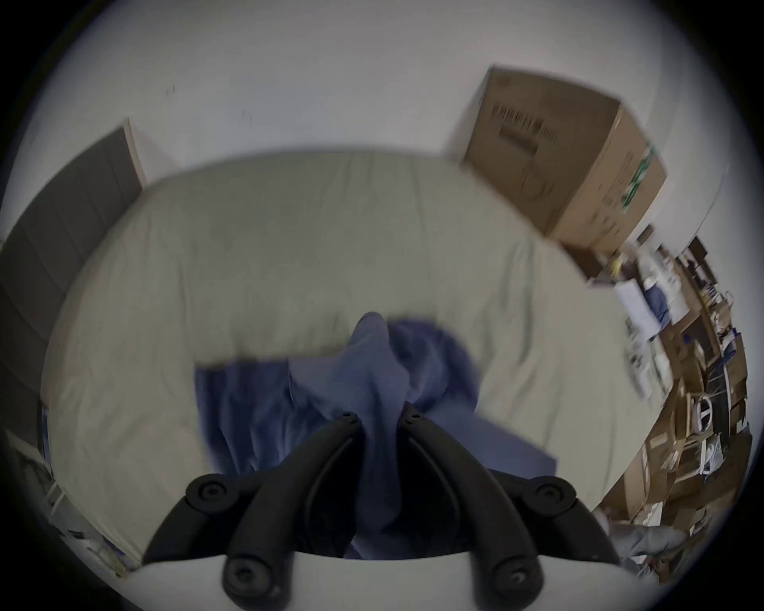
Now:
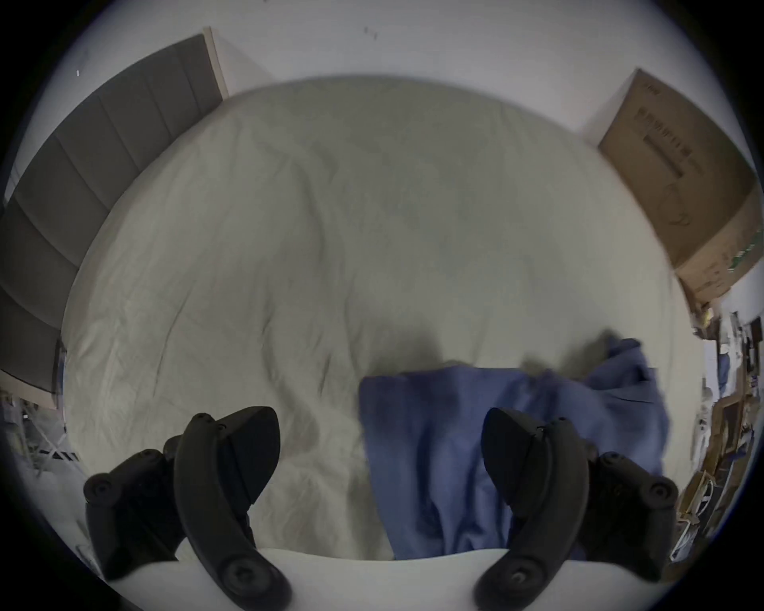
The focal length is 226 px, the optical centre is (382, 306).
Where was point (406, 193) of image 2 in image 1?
[233, 267]
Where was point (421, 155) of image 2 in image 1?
[251, 234]
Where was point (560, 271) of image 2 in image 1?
[335, 287]
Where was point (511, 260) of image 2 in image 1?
[289, 292]
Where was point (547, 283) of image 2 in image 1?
[318, 299]
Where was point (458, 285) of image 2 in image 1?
[249, 316]
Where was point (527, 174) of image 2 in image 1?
[335, 219]
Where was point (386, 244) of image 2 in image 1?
[216, 303]
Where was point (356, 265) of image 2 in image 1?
[200, 317]
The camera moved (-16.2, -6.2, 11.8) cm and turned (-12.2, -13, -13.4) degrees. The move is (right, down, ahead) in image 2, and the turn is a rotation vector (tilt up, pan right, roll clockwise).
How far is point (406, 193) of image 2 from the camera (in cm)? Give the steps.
In image 1: (233, 267)
Lens distortion: too large to triangulate
Depth ≈ 20.8 cm
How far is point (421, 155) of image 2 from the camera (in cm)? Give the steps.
In image 1: (251, 234)
Lens distortion: too large to triangulate
Depth ≈ 24.0 cm
